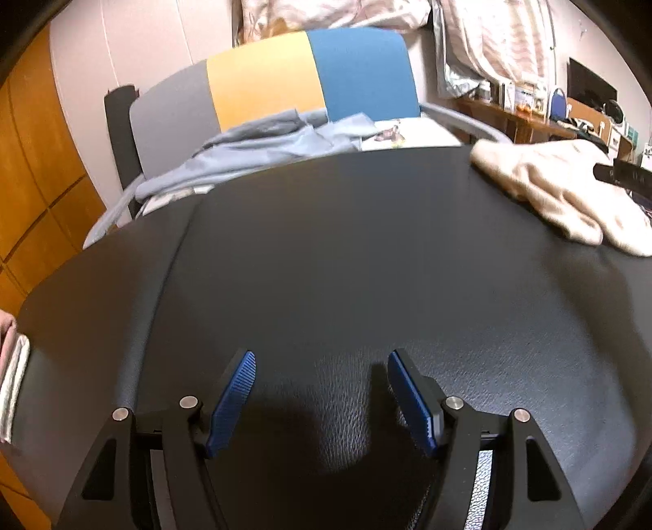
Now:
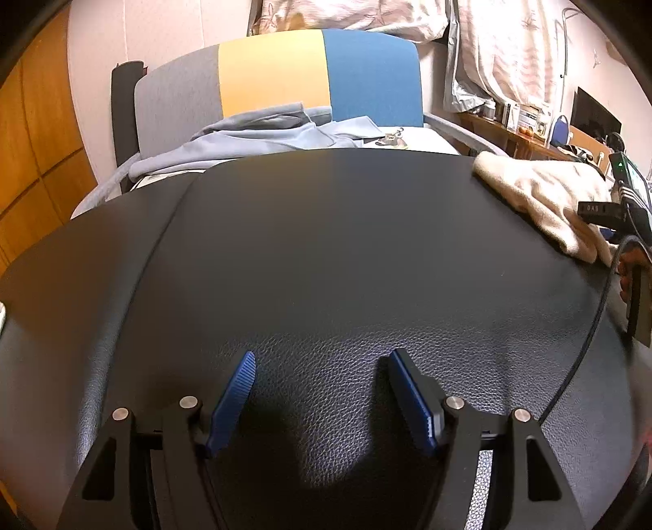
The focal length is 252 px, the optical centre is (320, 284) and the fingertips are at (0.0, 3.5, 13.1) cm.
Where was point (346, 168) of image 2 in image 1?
[344, 175]
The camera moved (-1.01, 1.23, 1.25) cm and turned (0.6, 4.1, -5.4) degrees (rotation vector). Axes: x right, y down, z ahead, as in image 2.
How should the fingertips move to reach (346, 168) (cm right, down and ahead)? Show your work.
Match in image 1: (344, 175)
Lens distortion: too large to triangulate
Depth by eye ≈ 30.7 cm
Right of the camera ≈ 3.5 cm
Down from the camera ≈ -15.4 cm
Offset = (right, down, depth) - fingertips = (3.5, -15.4, 30.7) - (0.0, 3.5, 13.1) = (3.5, -18.9, 17.6) cm
Between the fingers? no
